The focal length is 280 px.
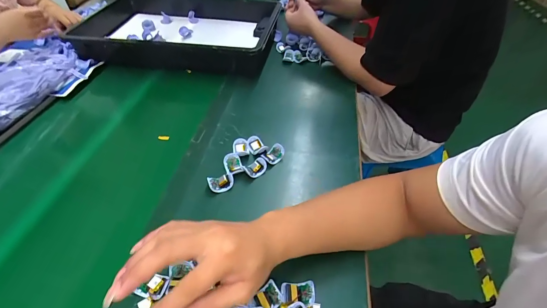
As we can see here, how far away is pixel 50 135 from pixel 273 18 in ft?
2.288

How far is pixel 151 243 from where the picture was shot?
0.882ft

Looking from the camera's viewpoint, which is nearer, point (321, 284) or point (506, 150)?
point (506, 150)

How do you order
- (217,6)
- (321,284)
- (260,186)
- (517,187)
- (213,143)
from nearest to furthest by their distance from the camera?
(517,187) < (321,284) < (260,186) < (213,143) < (217,6)

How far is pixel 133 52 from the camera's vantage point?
0.755 meters

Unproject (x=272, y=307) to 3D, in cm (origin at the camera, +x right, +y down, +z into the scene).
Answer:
(-0.1, 19.3, 35.8)

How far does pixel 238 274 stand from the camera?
0.275 m

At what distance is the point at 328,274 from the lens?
0.384 metres

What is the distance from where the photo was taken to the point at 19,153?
0.651 meters

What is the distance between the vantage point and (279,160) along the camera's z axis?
0.537 m

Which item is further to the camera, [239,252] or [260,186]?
[260,186]

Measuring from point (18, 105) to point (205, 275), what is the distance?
0.669 m

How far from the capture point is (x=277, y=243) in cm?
32.4

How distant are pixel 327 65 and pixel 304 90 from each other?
12.1cm

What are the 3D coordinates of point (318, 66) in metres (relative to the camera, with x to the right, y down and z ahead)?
(0.127, -0.248, 0.805)

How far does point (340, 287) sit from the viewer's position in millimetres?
378

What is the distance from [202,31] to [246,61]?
419mm

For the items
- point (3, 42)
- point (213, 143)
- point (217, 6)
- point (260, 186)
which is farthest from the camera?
point (217, 6)

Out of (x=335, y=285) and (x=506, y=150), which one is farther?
(x=335, y=285)

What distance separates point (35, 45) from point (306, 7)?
0.832 metres

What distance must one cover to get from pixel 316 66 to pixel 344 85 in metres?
0.128

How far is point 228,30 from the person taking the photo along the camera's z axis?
40.40 inches

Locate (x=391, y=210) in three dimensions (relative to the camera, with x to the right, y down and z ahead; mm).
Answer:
(165, 79, 396)
